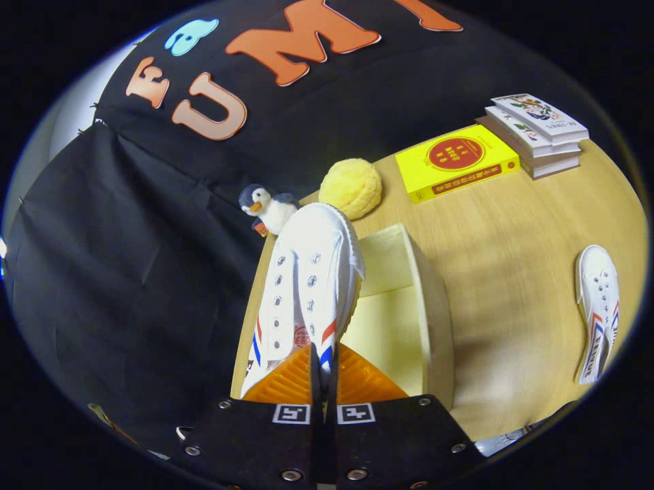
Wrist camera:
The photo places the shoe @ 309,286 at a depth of 15.0 centimeters.
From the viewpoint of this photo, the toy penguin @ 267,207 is 63.8 centimeters away.
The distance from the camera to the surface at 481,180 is 36.8 centimeters.
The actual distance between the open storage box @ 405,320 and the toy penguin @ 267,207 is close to 51.1 centimeters.
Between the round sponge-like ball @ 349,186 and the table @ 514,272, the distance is 37.6 centimeters.
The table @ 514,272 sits 24.8 centimeters from the camera.
